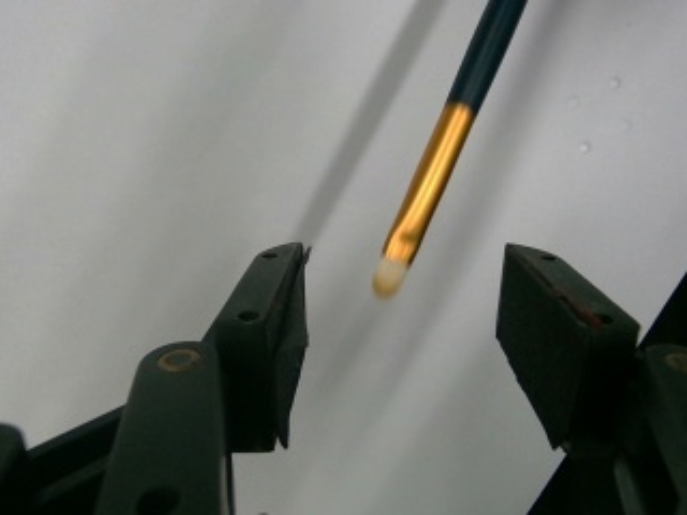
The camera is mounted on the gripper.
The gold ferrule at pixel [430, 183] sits one hundred fifty-one millimetres from the camera.
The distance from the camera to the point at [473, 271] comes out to one hundred sixty-three millimetres.
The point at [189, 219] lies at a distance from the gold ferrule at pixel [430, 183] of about eighty-two millimetres.
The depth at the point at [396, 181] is one hundred fifty-nine millimetres.
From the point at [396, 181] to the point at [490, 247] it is forty-one millimetres.
